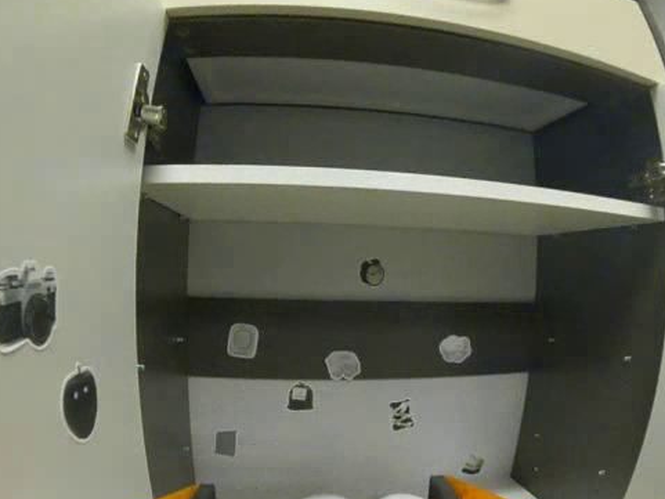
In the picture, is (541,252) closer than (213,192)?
No

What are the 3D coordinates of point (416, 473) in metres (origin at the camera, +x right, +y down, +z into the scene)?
(0.129, 0.376, 0.572)

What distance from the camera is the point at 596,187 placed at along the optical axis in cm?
48.1

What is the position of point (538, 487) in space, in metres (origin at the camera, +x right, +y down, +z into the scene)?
(0.306, 0.386, 0.507)

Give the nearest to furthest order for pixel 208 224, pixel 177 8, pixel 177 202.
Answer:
pixel 177 8, pixel 177 202, pixel 208 224

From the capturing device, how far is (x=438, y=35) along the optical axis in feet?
1.119

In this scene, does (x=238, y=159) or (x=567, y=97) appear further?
(x=238, y=159)

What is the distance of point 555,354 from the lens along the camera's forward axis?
0.542 m

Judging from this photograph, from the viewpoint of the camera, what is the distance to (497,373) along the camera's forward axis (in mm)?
595

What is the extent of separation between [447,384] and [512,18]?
0.522 meters

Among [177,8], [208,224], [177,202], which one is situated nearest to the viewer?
[177,8]

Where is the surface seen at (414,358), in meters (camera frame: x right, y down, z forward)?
(0.112, 0.168, 0.579)

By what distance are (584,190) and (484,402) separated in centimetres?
36.9

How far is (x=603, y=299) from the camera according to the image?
45.9 cm

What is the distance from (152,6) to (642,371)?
1.968 ft

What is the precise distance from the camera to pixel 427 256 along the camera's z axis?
586 millimetres

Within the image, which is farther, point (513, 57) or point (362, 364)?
point (362, 364)

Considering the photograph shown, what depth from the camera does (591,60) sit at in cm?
33.6

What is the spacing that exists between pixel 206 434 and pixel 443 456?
0.349 m

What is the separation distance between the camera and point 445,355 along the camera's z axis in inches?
23.06

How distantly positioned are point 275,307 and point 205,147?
25.4cm

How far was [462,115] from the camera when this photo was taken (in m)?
0.567

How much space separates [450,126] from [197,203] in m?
0.374
